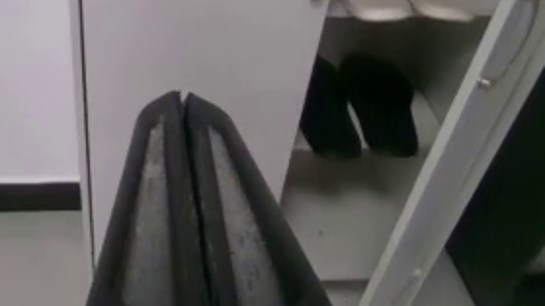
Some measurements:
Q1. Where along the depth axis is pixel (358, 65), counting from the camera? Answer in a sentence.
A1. The camera is 1002 millimetres from pixel (358, 65).

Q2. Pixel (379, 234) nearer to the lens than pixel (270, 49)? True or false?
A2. false

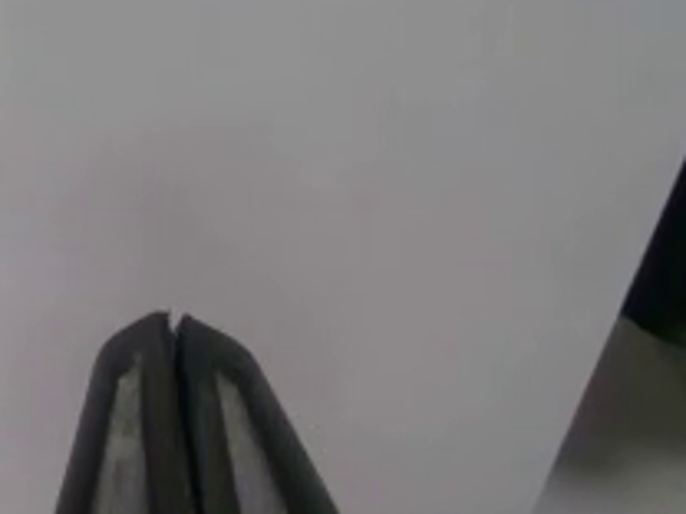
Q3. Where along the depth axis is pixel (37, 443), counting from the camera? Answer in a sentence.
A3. The camera is 335 millimetres from pixel (37, 443).

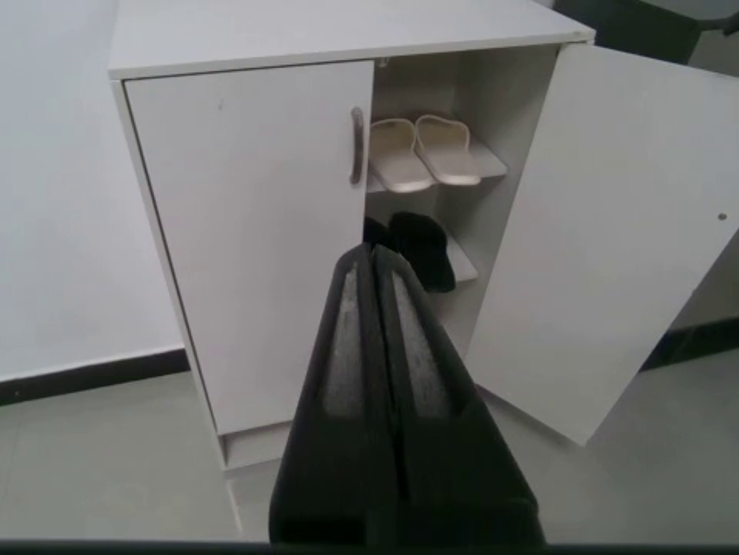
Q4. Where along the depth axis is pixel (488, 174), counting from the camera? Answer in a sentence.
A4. The camera is 742 millimetres from pixel (488, 174).

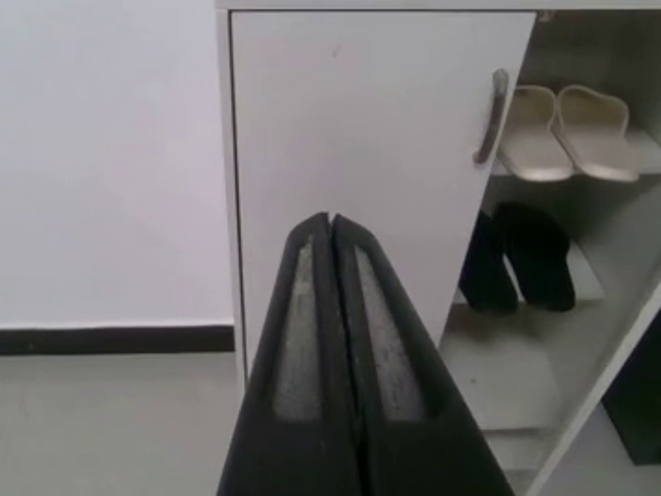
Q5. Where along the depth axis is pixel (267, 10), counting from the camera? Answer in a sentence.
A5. The camera is 451 millimetres from pixel (267, 10).

